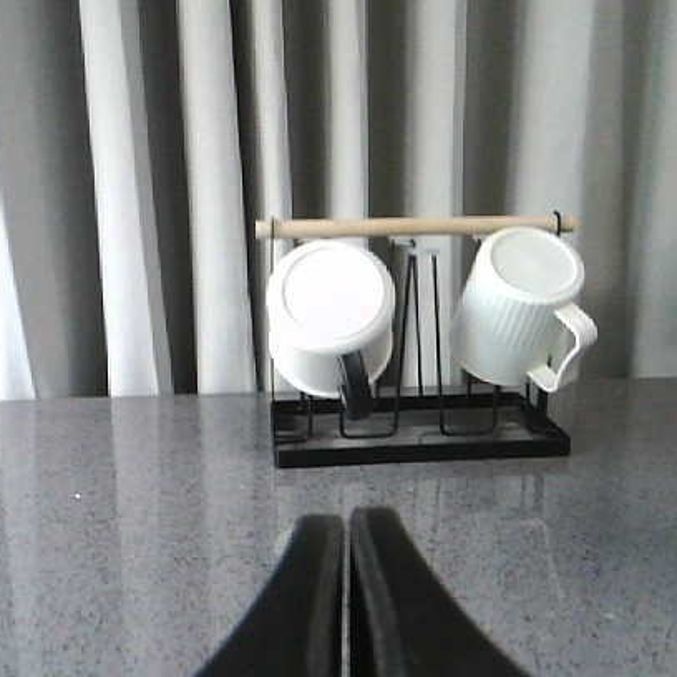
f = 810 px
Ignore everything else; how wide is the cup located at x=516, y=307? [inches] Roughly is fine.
4 inches
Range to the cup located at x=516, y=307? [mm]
561 millimeters
